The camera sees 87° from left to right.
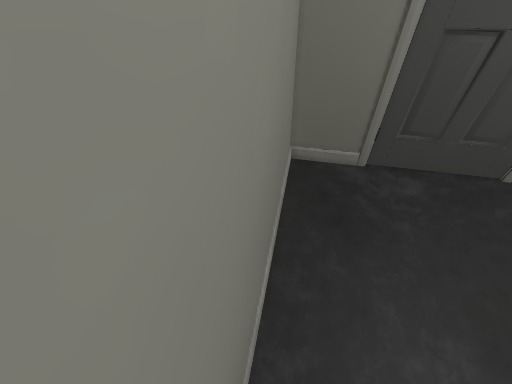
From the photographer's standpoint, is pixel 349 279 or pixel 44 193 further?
pixel 349 279

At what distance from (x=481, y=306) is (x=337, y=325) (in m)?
0.646

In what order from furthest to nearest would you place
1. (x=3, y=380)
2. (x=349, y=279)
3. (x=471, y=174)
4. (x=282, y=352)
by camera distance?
(x=471, y=174) → (x=349, y=279) → (x=282, y=352) → (x=3, y=380)

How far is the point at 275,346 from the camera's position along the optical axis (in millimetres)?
1124

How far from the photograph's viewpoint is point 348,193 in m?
1.637

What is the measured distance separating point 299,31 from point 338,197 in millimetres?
909

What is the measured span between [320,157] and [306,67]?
60.4cm

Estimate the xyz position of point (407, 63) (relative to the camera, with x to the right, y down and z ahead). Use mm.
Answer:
(716, -608, 1279)

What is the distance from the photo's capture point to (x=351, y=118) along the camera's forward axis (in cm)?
155.3

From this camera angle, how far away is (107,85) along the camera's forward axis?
16.0cm

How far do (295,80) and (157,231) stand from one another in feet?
4.599

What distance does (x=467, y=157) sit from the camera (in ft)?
5.212

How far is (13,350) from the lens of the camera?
0.125m

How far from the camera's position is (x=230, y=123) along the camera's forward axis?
413 mm

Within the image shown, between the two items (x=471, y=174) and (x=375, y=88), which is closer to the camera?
(x=375, y=88)

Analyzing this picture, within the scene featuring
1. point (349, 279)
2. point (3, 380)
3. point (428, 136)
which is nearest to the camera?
point (3, 380)

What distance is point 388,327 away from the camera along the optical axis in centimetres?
115.2

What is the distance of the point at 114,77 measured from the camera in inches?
6.47

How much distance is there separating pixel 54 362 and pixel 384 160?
73.16 inches

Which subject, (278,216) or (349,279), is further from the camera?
(278,216)

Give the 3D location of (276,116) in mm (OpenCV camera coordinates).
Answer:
(71, -260, 931)

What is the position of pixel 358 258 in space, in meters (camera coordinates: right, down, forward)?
(0.516, 0.335, 1.362)

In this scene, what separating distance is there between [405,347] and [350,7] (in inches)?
56.69
